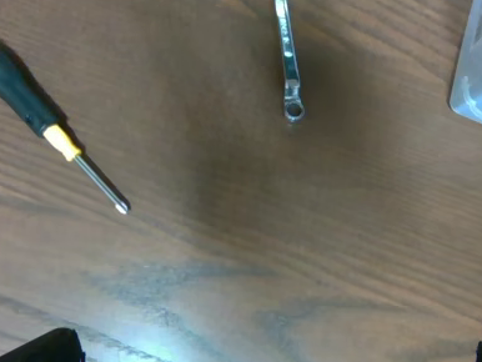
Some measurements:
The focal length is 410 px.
Quick one: tapping the screwdriver seen at (1, 74) to move it nearer the shiny metal wrench seen at (294, 105). right or left side, as seen in the image? Return JSON.

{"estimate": "left"}

Is a rightward sweep from the image centre the one that risks meeting the screwdriver seen at (1, 74)? Return JSON.

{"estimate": "no"}

